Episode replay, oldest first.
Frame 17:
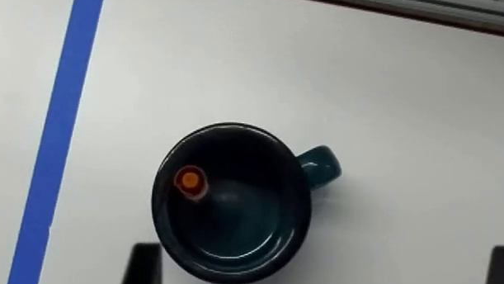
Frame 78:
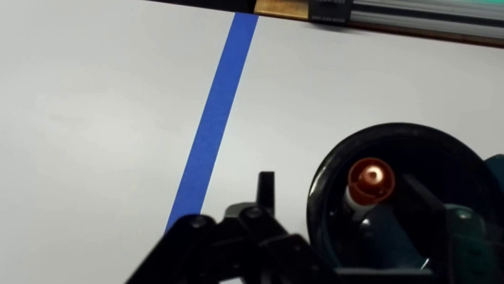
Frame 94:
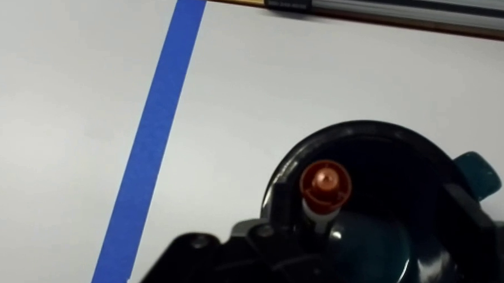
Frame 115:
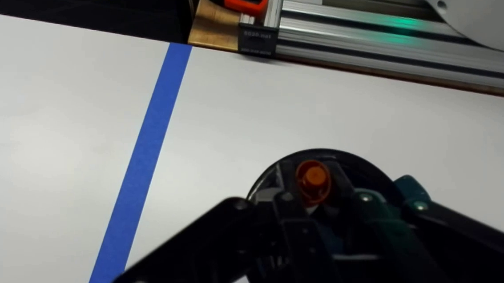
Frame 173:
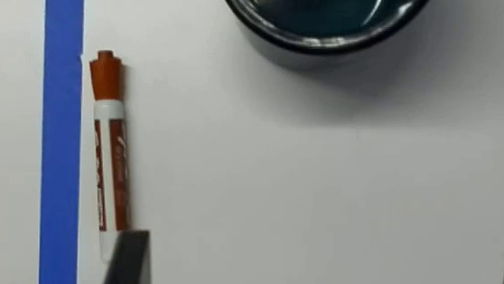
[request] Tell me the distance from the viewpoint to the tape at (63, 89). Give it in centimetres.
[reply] 38.9
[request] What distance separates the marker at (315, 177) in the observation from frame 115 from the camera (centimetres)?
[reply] 14.9
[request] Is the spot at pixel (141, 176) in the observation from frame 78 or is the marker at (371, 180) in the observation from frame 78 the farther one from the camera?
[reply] spot at pixel (141, 176) in the observation from frame 78
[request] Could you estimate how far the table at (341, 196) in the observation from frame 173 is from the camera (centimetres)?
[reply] 38.0
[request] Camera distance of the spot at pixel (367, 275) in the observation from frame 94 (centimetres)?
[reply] 24.7
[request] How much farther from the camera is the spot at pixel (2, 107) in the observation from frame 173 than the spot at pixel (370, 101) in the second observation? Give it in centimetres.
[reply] 9.5
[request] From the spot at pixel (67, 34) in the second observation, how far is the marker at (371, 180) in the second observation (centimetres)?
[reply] 34.4
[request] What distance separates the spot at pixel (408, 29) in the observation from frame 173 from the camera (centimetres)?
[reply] 38.1
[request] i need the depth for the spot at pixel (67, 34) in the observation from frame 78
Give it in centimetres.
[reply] 36.5
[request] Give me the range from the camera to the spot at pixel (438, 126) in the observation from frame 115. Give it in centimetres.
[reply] 31.5
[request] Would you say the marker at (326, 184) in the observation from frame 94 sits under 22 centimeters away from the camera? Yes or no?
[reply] yes
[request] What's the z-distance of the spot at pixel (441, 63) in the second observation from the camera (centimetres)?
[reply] 30.0
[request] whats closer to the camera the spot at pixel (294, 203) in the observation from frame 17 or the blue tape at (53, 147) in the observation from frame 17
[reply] spot at pixel (294, 203) in the observation from frame 17
